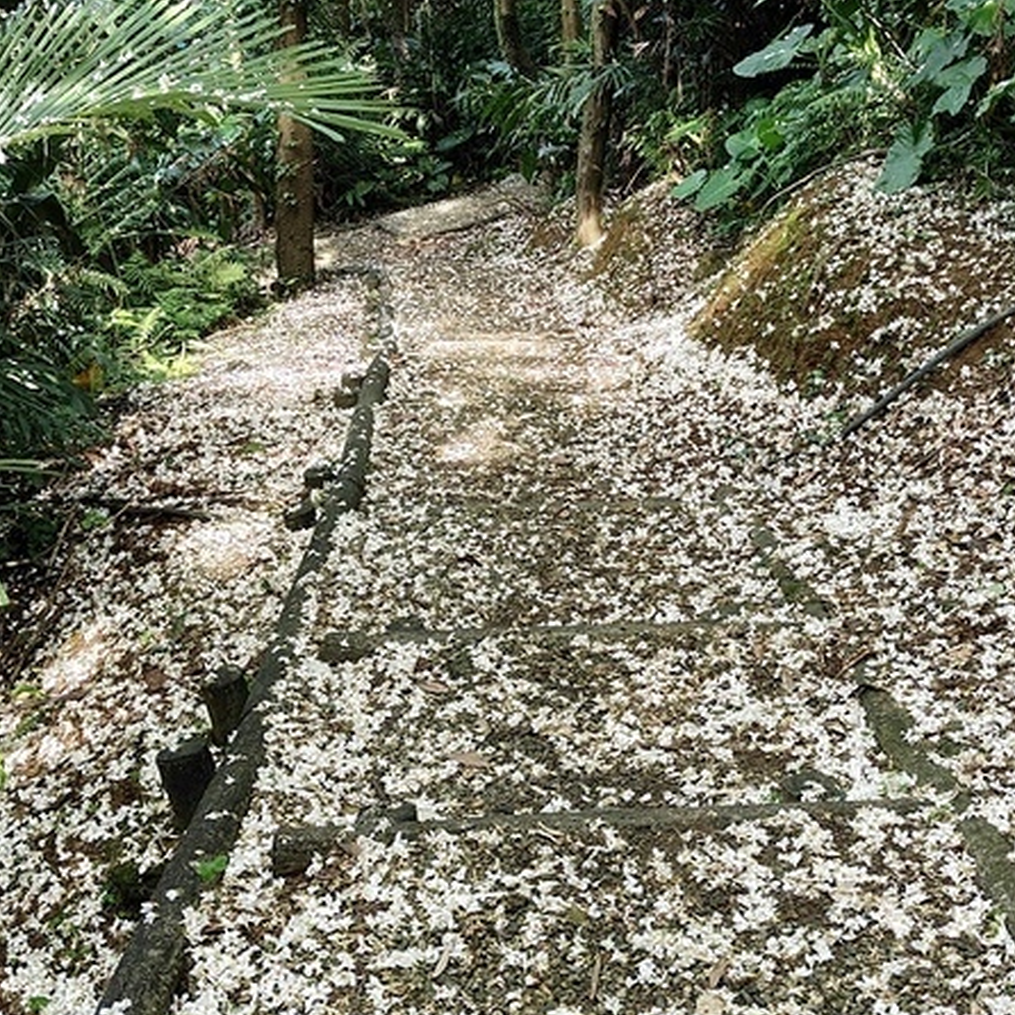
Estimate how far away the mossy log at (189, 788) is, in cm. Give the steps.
Edge pixels: (182, 739), (182, 830)
Real span ≈ 19.2 cm
Apparent span = 830 - 739 = 91 px
Focal length ≈ 1170 px
Distance = focal length × real span / apparent span = 1170 × 19.2 / 91 = 246.9 cm
